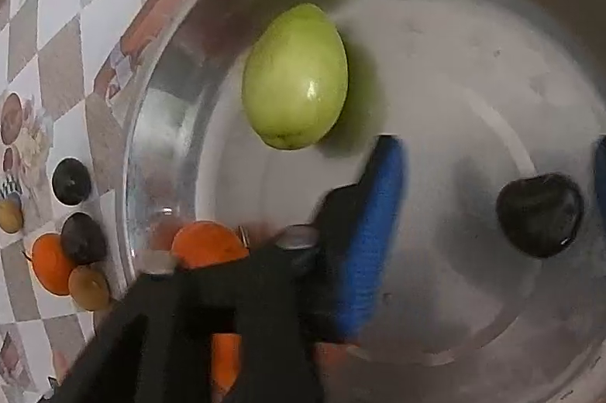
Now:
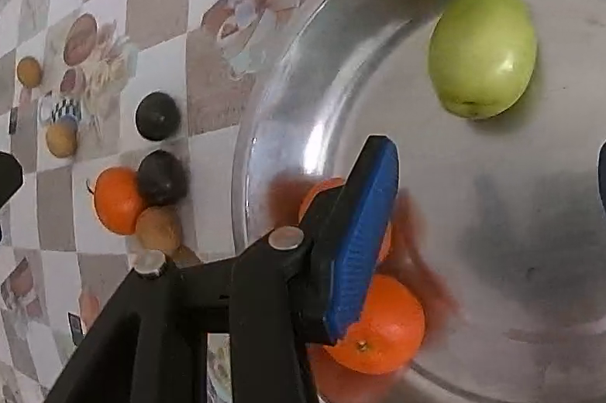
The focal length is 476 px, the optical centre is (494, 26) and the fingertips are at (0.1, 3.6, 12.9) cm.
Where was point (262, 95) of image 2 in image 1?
[126, 152]
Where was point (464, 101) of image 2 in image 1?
[275, 135]
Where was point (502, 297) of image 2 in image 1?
[366, 323]
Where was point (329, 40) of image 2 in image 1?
[178, 88]
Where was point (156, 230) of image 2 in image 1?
[83, 287]
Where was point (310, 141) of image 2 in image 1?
[178, 188]
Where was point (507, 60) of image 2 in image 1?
[310, 87]
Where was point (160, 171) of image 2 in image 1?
[77, 232]
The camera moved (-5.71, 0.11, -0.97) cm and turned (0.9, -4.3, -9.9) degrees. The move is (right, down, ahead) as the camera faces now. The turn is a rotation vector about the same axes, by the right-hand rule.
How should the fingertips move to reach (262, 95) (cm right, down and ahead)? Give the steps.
Match in image 1: (126, 152)
Lens distortion: too large to triangulate
Depth by eye: about 17.0 cm
Right of the camera: about -9.1 cm
Down from the camera: about 2.7 cm
From the fingertips = (right, down, depth) - fingertips = (-9.1, 2.7, 17.0) - (0.1, 3.6, 12.9) = (-9.2, -0.9, 4.1) cm
Is that point where the fingertips would close? no
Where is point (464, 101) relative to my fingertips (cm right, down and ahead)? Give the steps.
Match in image 1: (275, 135)
Lens distortion: too large to triangulate
Depth by eye: about 15.9 cm
Right of the camera = (x - centre x) * depth / focal length = (464 - 494) * 15.9 / 476 = -1.0 cm
Down from the camera = (y - centre y) * depth / focal length = (101 - 26) * 15.9 / 476 = 2.5 cm
From the fingertips = (right, down, depth) - fingertips = (-1.0, 2.5, 15.9) - (0.1, 3.6, 12.9) = (-1.1, -1.1, 3.0) cm
Is that point where the fingertips would close? no
